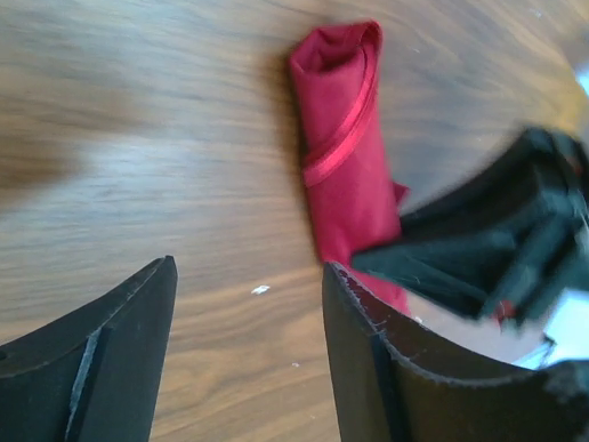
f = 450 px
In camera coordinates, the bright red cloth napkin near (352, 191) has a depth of 23.8 centimeters.
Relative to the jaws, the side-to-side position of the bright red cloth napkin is 5.1 centimeters right.
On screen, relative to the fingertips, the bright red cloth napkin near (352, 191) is higher.
